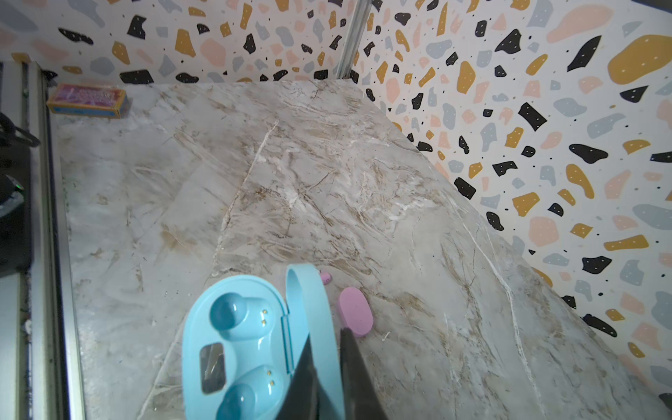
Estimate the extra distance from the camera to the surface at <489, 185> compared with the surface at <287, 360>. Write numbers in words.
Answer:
Four hundred sixty-five millimetres.
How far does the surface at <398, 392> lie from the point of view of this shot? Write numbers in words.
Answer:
Two hundred ninety-eight millimetres.
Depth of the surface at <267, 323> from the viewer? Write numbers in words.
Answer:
Ninety-eight millimetres.
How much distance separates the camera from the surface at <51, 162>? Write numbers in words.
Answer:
Three hundred thirty-eight millimetres.
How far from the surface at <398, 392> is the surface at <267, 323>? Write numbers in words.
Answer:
Two hundred eighty-eight millimetres.
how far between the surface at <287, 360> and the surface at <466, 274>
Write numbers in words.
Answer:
Four hundred forty-eight millimetres.
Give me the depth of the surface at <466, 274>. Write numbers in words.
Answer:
Four hundred forty-four millimetres.
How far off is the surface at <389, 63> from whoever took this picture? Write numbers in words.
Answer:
Six hundred eighty-six millimetres.
